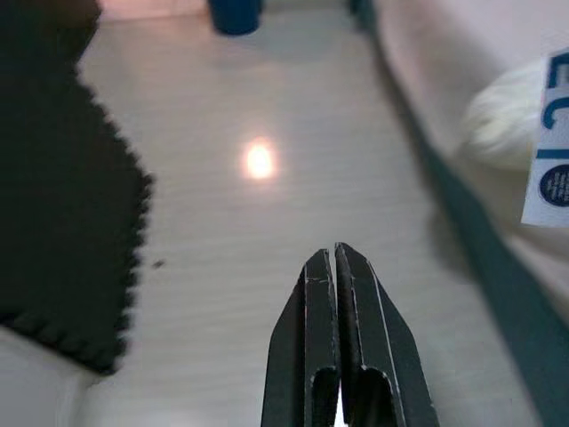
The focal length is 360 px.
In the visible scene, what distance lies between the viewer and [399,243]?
2.797ft

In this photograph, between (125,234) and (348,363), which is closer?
(348,363)

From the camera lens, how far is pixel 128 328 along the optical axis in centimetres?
78.1

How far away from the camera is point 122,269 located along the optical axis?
0.83 metres

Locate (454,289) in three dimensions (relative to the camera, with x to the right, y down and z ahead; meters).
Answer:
(0.370, 0.170, 0.800)

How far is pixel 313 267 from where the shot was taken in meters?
0.10

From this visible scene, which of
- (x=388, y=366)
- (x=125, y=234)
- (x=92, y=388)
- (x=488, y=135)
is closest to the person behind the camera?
(x=388, y=366)

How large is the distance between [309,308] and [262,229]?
0.82m

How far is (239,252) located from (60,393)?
0.43m

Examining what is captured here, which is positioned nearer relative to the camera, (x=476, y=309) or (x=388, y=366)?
(x=388, y=366)

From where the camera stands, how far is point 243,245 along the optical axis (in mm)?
878

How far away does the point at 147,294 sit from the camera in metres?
0.81

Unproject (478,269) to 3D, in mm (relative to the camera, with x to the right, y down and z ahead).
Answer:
(432, 128, 816)

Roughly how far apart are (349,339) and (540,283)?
672 millimetres

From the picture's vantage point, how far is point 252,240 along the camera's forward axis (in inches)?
34.77

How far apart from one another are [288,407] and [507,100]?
0.58m

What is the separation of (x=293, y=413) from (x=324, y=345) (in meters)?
0.01

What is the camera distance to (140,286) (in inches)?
32.57

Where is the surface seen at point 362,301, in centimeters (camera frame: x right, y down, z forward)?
(1.6, 1.9, 8.0)

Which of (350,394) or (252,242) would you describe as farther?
(252,242)

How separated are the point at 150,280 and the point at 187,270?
84 millimetres

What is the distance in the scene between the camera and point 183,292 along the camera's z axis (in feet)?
2.67

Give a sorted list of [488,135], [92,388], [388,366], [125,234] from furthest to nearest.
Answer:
[125,234]
[92,388]
[488,135]
[388,366]
